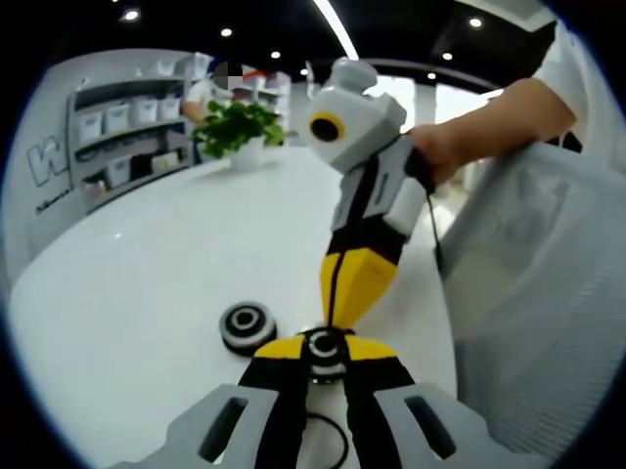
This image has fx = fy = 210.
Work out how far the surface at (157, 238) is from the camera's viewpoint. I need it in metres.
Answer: around 0.279 m
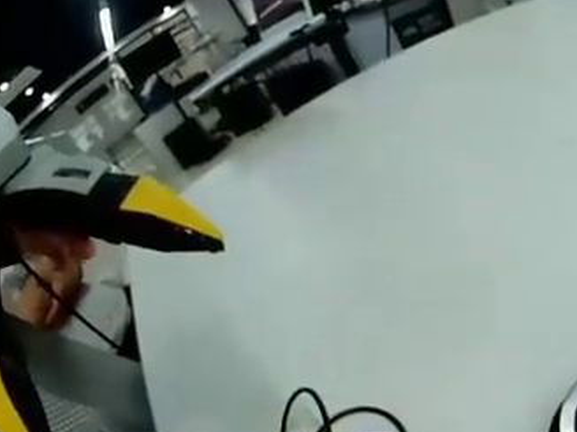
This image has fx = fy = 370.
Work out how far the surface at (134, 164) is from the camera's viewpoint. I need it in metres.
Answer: around 4.374 m
